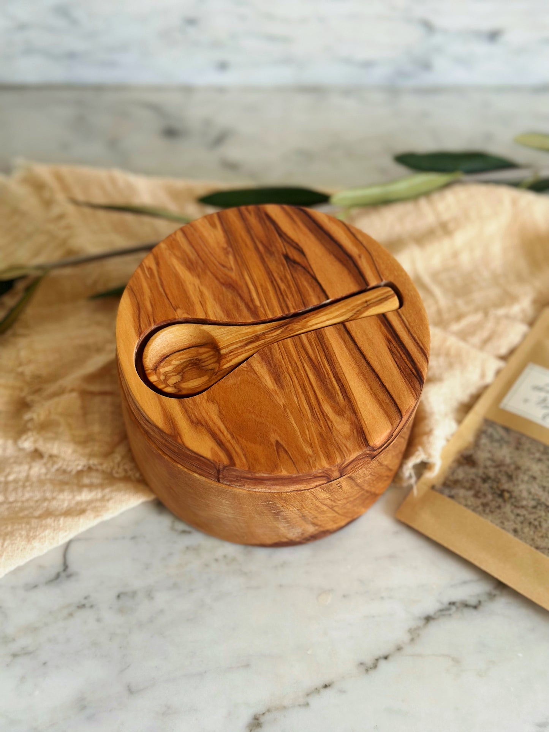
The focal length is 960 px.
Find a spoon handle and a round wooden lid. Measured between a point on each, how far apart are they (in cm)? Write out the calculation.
Spoon handle: pixel (328, 315), depth ≈ 31.5 cm
Round wooden lid: pixel (290, 376), depth ≈ 30.0 cm
Gap across the image ≈ 2.4 cm
Depth gap = 31.5 - 30.0 = 1.5 cm
Distance = √(gap across the image² + depth gap²) = √(2.4² + 1.5²) = 2.8 cm
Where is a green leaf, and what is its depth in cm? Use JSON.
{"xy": [394, 189], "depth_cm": 40.3}
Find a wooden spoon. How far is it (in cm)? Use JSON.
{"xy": [239, 342], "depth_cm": 30.9}
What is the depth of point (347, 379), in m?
0.300
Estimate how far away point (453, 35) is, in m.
0.466
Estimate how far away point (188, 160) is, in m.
0.466
